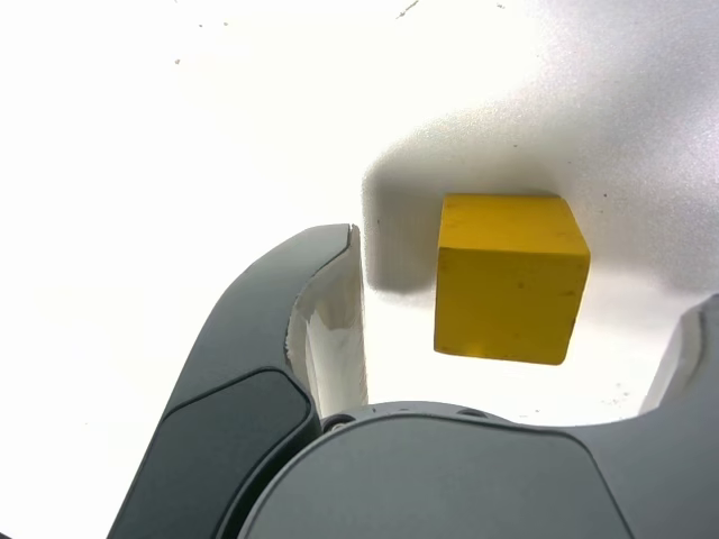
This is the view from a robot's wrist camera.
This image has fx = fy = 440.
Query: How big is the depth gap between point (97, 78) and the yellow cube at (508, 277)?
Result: 4.1 centimeters
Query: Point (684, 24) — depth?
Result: 11.0 centimeters
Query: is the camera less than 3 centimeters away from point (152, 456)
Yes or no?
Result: no
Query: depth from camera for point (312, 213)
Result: 16.2 centimeters
